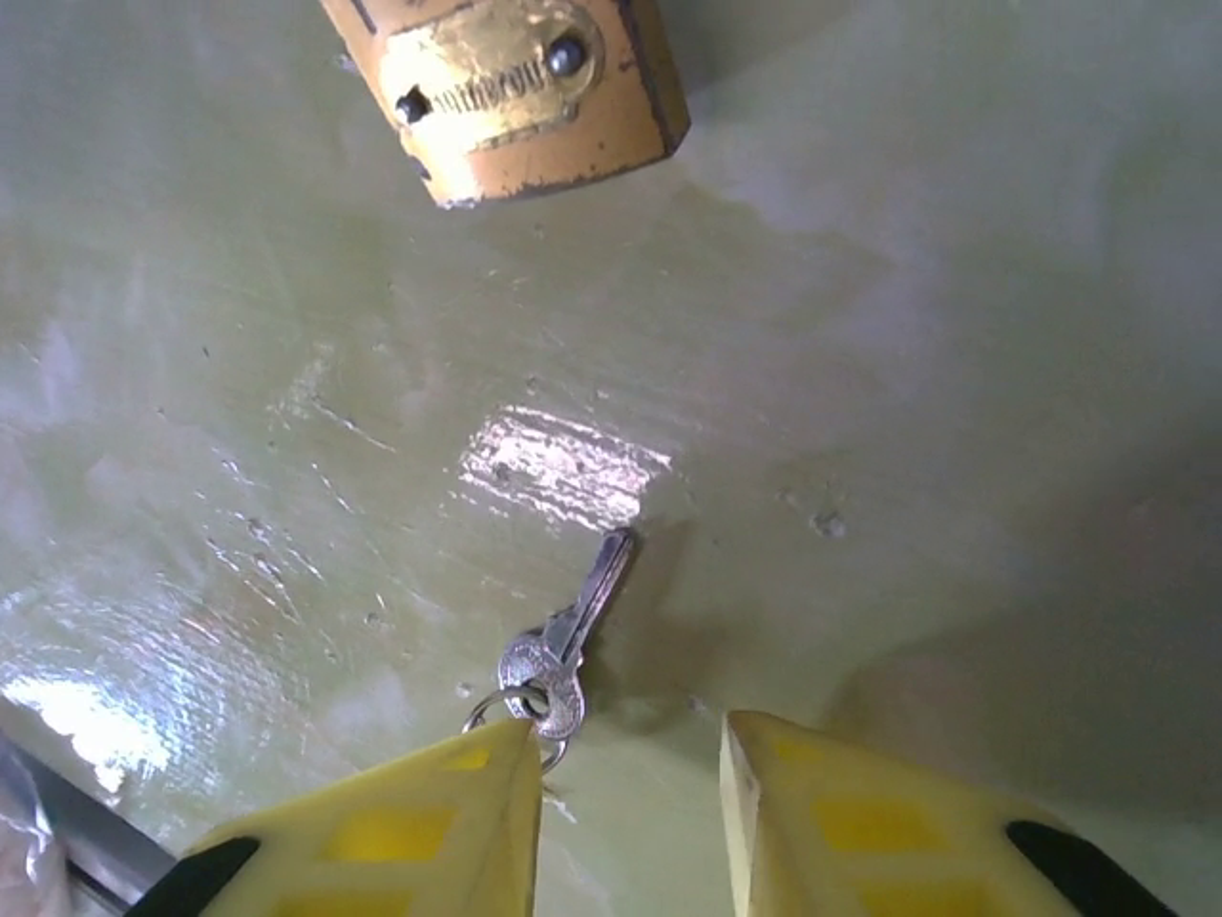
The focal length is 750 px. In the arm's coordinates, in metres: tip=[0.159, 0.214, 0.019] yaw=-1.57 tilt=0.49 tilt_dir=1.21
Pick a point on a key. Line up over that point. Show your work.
Key: at (541, 658)
Where the gripper would land: (659, 712)
Offset right in the image ≈ -0.018 m
Offset up in the image ≈ 0.005 m
Image right, in the arm's axes = (cos(yaw), sin(yaw)) = (cos(-1.57), sin(-1.57)) = (0.001, -1.000)
Image up, in the arm's axes = (-sin(yaw), cos(yaw)) = (1.000, 0.001)
Move = offset right × image right + offset up × image up = -0.018 × (0.001, -1.000) + 0.005 × (1.000, 0.001) = (0.005, 0.018) m
New position = tip + move = (0.159, 0.214) + (0.005, 0.018) = (0.164, 0.232) m
Distance to move = √(0.005² + 0.018²) = 0.019 m
Lined up before moving (within 0.02 m)? 0.019 < 0.02, so yes
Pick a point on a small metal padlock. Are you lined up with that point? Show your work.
Small metal padlock: at (510, 96)
Where the gripper would land: (659, 712)
Offset right in the image ≈ -0.006 m
Offset up in the image ≈ 0.074 m
Image right, in the arm's axes = (cos(yaw), sin(yaw)) = (cos(-1.57), sin(-1.57)) = (0.001, -1.000)
Image up, in the arm's axes = (-sin(yaw), cos(yaw)) = (1.000, 0.001)
Move = offset right × image right + offset up × image up = -0.006 × (0.001, -1.000) + 0.074 × (1.000, 0.001) = (0.074, 0.006) m
New position = tip + move = (0.159, 0.214) + (0.074, 0.006) = (0.233, 0.220) m
Distance to move = √(0.074² + 0.006²) = 0.074 m
Lined up (within 0.02 m)? 0.074 ≥ 0.02, so no
